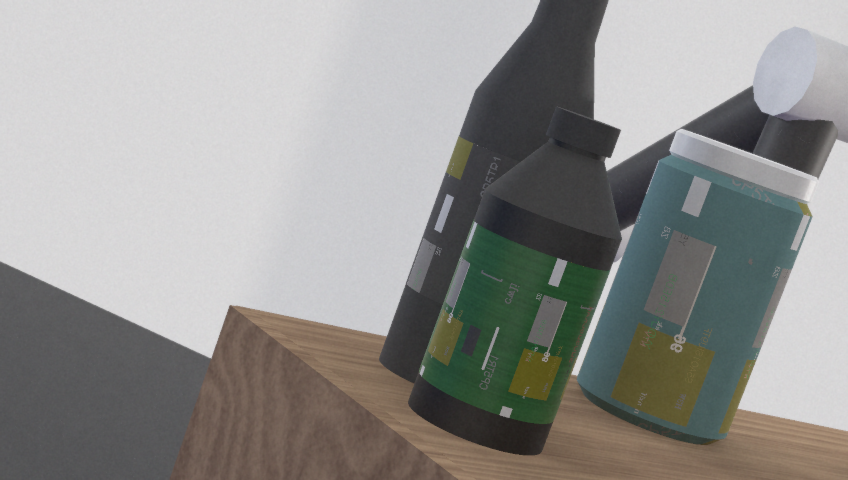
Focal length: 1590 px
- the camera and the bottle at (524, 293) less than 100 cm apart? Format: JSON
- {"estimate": true}
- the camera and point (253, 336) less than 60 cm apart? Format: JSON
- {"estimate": false}
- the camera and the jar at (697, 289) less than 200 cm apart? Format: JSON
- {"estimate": true}
